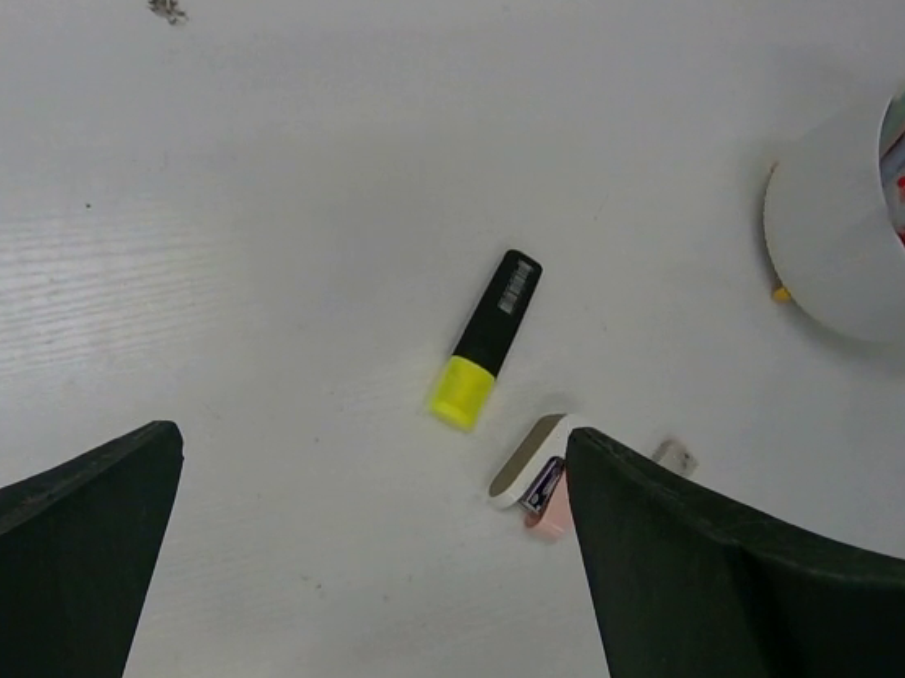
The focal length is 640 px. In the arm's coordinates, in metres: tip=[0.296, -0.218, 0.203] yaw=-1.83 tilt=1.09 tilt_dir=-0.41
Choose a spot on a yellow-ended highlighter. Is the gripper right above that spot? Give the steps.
Yellow-ended highlighter: pixel (476, 359)
Spot straight below the gripper: (283, 463)
Error right in the picture ≈ 0.097 m
Error up in the picture ≈ 0.056 m
Picture right, in the arm's axes = (cos(yaw), sin(yaw)) = (cos(-1.83), sin(-1.83)) = (-0.256, -0.967)
Picture up, in the arm's axes = (-sin(yaw), cos(yaw)) = (0.967, -0.256)
Move = error right * picture right + error up * picture up = 0.097 * (-0.256, -0.967) + 0.056 * (0.967, -0.256) = (0.029, -0.108) m
Target = tip + move = (0.296, -0.218) + (0.029, -0.108) = (0.325, -0.326) m
Length of the move = sqrt(0.029^2 + (-0.108)^2) = 0.112 m
Lined up (within 0.02 m)? 0.112 >= 0.02, so no
